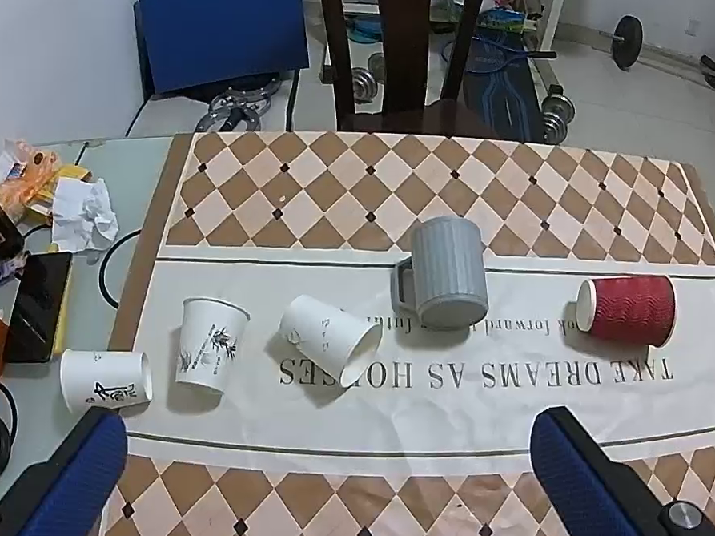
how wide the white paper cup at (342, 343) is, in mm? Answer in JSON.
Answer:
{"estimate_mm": 59}
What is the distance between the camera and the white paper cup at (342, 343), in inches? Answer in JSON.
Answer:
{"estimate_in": 18.2}
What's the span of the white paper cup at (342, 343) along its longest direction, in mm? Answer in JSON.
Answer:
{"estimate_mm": 105}
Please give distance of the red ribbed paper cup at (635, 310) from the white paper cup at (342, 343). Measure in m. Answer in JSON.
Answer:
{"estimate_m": 0.331}
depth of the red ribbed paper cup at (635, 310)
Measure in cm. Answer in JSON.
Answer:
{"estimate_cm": 47.1}
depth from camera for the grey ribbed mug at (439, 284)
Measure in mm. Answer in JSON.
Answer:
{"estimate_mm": 488}
